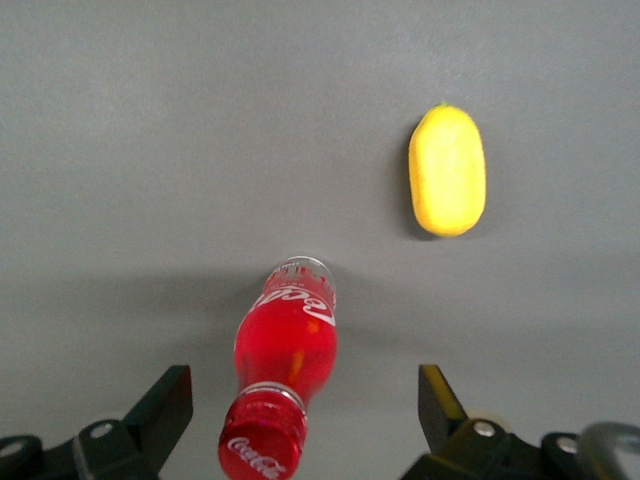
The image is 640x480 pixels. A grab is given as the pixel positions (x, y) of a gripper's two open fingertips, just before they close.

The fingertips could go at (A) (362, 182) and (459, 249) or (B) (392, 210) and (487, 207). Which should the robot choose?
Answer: B

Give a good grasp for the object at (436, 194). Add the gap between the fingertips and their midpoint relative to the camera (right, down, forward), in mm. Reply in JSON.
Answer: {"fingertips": [[382, 151], [493, 196]], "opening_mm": 86, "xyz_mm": [81, -47, 272]}

